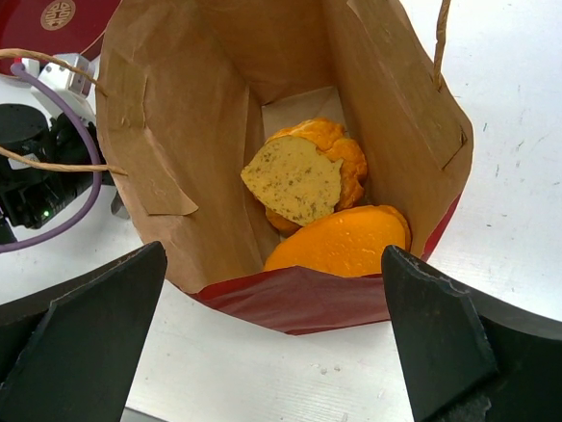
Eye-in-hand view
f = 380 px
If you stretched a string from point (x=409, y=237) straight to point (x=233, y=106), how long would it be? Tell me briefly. Going straight from point (x=409, y=237) to point (x=233, y=106) covers 244 mm.
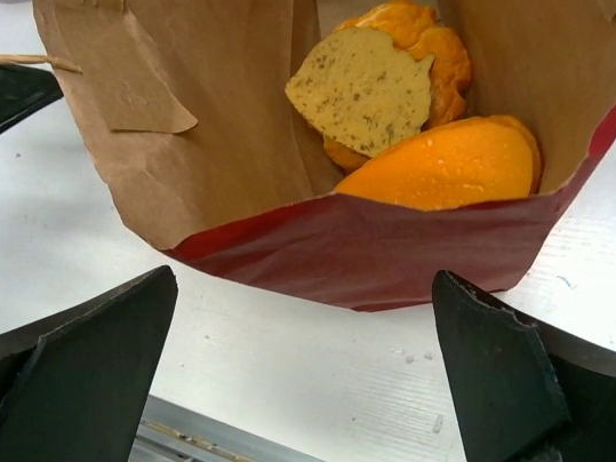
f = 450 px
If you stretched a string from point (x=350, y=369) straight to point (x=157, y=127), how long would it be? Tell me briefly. Going straight from point (x=350, y=369) to point (x=157, y=127) covers 266 mm.
